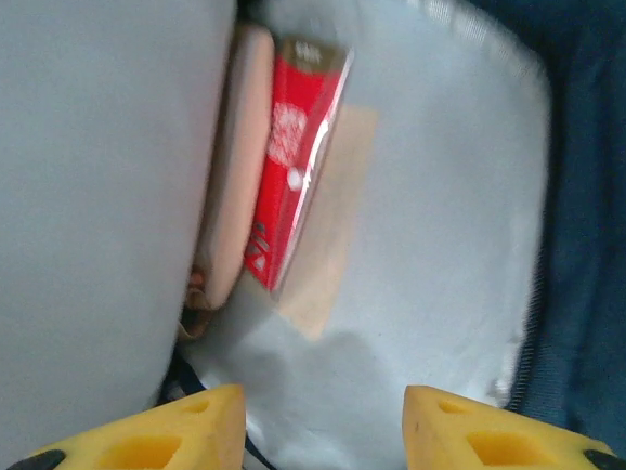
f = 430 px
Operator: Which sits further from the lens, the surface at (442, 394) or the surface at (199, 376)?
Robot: the surface at (199, 376)
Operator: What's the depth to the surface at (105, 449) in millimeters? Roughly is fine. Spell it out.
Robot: sixty-four millimetres
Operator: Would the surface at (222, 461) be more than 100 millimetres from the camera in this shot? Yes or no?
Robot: no
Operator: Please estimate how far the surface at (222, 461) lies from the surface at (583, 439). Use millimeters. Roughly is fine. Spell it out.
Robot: sixty millimetres
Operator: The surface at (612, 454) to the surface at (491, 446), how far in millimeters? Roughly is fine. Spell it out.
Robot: seventeen millimetres
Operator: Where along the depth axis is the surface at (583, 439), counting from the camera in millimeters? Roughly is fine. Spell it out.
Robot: sixty-five millimetres
